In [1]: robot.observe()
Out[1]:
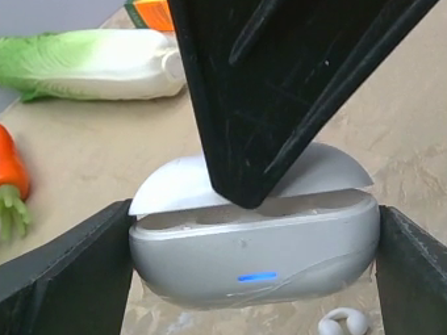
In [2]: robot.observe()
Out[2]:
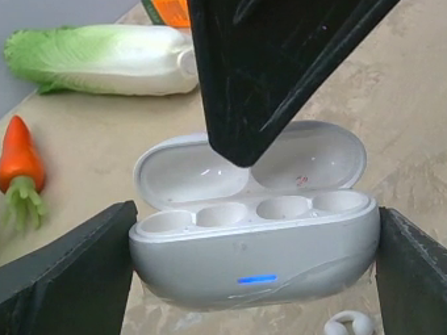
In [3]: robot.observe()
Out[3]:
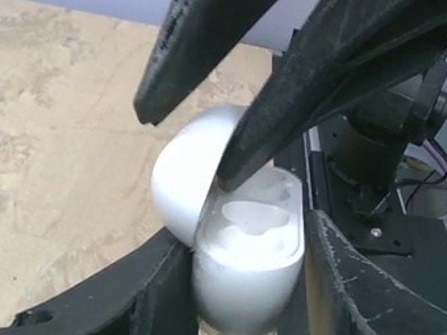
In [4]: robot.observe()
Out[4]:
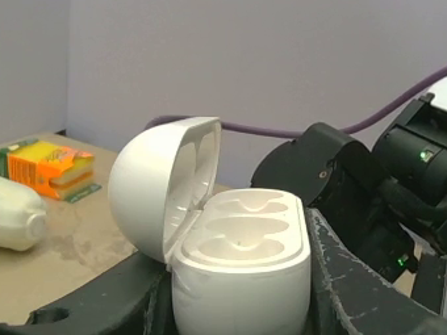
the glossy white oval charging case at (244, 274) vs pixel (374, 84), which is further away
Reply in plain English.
Pixel (374, 84).
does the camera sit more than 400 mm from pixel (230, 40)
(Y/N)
Y.
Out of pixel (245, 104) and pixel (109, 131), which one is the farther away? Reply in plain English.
I'd go with pixel (109, 131).
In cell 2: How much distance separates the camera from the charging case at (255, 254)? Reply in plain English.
The camera is 128 mm from the charging case at (255, 254).
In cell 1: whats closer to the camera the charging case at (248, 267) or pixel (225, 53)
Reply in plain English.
Pixel (225, 53) is nearer the lens.
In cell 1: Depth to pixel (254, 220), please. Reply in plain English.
Roughly 128 mm from the viewpoint.
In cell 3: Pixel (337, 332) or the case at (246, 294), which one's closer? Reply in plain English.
Pixel (337, 332) is the nearer one.
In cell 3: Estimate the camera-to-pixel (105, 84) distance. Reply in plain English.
Close to 557 mm.
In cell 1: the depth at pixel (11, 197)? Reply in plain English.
It's about 488 mm away.
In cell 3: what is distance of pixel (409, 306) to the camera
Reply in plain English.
Roughly 79 mm.
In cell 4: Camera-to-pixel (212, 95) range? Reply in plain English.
Estimated at 872 mm.
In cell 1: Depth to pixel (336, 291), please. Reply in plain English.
It's 131 mm away.
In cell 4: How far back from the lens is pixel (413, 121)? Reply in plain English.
About 341 mm.
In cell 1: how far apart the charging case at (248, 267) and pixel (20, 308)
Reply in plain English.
It comes to 57 mm.
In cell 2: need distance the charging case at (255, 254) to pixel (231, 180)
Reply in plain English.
~28 mm
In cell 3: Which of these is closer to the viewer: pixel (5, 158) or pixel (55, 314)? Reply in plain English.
Pixel (55, 314) is the nearer one.
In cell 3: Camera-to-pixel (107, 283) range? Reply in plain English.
The depth is 94 mm.
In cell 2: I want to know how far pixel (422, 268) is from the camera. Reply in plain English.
Pixel (422, 268) sits about 99 mm away.
